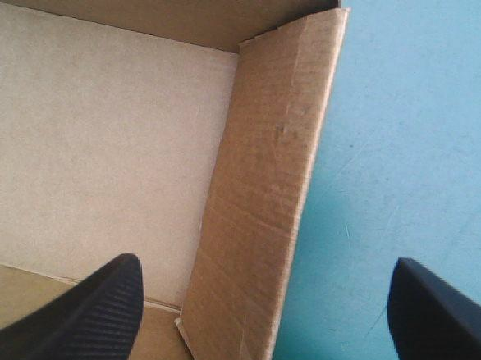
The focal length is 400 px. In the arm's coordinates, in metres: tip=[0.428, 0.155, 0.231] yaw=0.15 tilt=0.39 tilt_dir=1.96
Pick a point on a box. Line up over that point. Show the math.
Box: pixel (161, 123)
Going straight down, the gripper lands at: (273, 261)
Offset right in the picture ~ -0.085 m
Offset up in the picture ~ 0.069 m
Picture right, in the arm's axes = (cos(yaw), sin(yaw)) = (cos(0.15), sin(0.15)) = (0.989, 0.149)
Picture up, in the arm's axes = (-sin(yaw), cos(yaw)) = (-0.149, 0.989)
Move = offset right * picture right + offset up * picture up = -0.085 * (0.989, 0.149) + 0.069 * (-0.149, 0.989) = (-0.094, 0.056) m
Target = tip + move = (0.428, 0.155) + (-0.094, 0.056) = (0.334, 0.211) m
Distance to move = sqrt((-0.094)**2 + 0.056**2) = 0.109 m
Lined up before the move (within 0.02 m)? 0.109 >= 0.02, so no
